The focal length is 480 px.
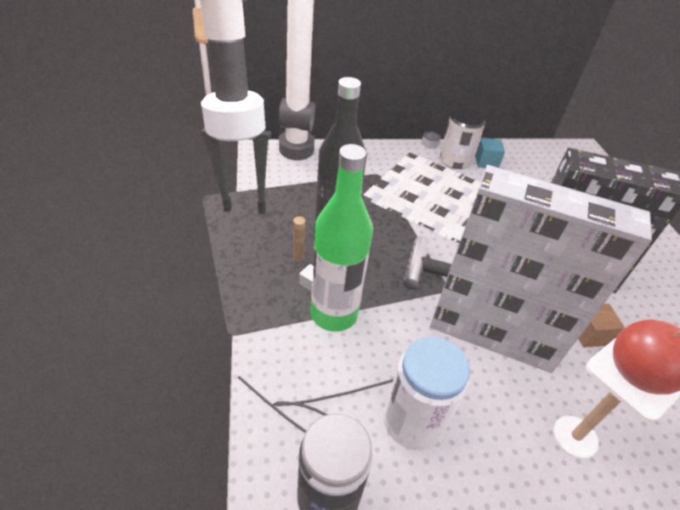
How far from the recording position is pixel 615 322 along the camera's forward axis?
2.424 ft

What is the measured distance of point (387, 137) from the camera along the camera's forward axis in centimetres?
133.6

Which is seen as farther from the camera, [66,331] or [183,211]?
[183,211]

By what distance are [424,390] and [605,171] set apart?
453mm

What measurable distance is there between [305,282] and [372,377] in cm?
19.3

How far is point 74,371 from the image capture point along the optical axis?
60.72 inches

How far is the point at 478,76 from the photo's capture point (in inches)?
48.82

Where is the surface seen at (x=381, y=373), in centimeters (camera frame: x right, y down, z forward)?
(6.0, 17.2, 70.0)

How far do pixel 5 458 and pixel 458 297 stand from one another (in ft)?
4.50

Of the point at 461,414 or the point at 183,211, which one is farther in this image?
the point at 183,211

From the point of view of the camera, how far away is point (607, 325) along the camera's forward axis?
733mm

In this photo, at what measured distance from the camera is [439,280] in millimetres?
835

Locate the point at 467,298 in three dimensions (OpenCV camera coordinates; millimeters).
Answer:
(183, 62, 689)

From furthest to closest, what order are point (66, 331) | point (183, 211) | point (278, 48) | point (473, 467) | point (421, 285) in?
1. point (183, 211)
2. point (66, 331)
3. point (278, 48)
4. point (421, 285)
5. point (473, 467)

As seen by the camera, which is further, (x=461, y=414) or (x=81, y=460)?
(x=81, y=460)

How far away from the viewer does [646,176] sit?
0.72 meters

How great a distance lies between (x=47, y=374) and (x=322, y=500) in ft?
4.58

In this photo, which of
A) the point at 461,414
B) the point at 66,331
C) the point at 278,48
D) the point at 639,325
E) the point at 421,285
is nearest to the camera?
the point at 639,325

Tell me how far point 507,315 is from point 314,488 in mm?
365

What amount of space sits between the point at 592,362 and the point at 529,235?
15.9 centimetres

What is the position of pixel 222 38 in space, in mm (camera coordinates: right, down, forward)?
(-132, -243, 542)

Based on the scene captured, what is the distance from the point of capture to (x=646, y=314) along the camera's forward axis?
2.693ft

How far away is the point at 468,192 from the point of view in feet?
3.34
